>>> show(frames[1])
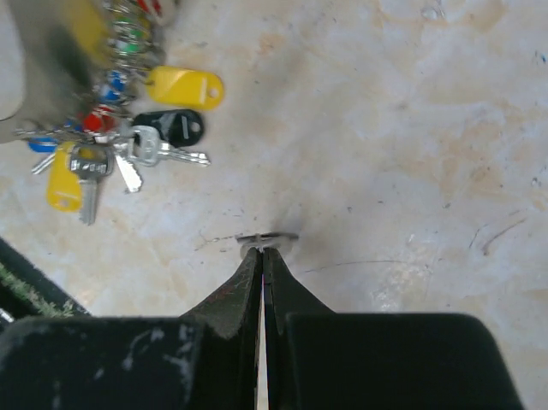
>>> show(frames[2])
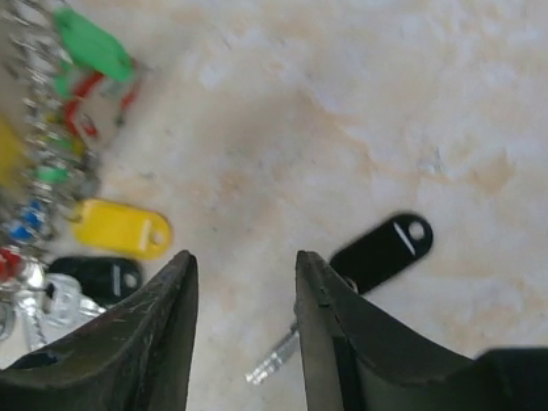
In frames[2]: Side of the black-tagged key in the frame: right.
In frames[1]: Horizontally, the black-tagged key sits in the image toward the left.
